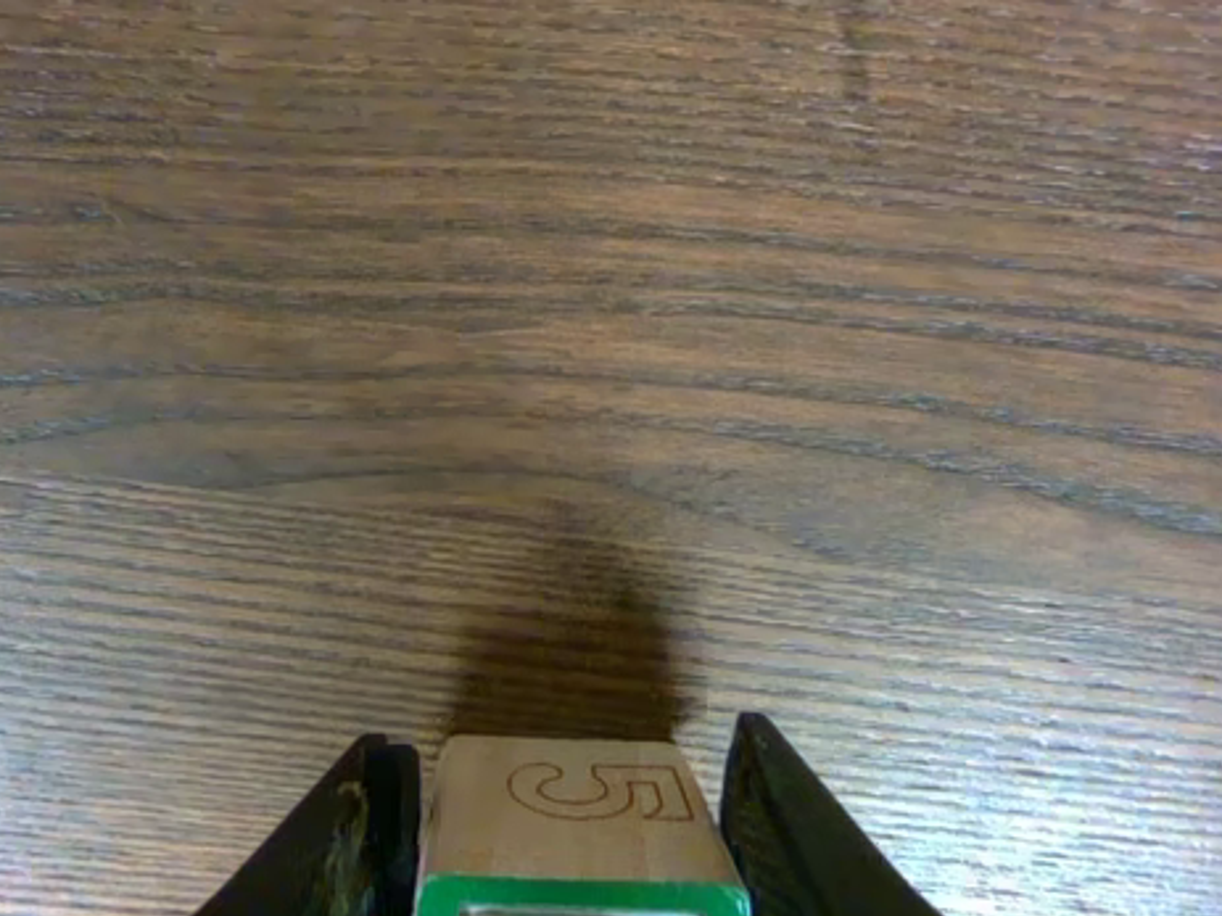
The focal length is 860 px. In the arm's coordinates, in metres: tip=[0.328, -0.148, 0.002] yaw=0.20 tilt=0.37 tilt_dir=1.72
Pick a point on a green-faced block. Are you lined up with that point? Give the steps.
Green-faced block: at (576, 846)
Spot straight below the gripper: (531, 781)
Error right in the image ≈ 0.004 m
Error up in the image ≈ 0.001 m
Image right, in the arm's axes = (cos(yaw), sin(yaw)) = (cos(0.20), sin(0.20)) = (0.980, 0.199)
Image up, in the arm's axes = (-sin(yaw), cos(yaw)) = (-0.199, 0.980)
Move = error right × image right + error up × image up = 0.004 × (0.980, 0.199) + 0.001 × (-0.199, 0.980) = (0.004, 0.002) m
New position = tip + move = (0.328, -0.148) + (0.004, 0.002) = (0.332, -0.146) m
Length of the move = √(0.004² + 0.002²) = 0.004 m
Lined up (within 0.02 m)? 0.004 < 0.02, so yes
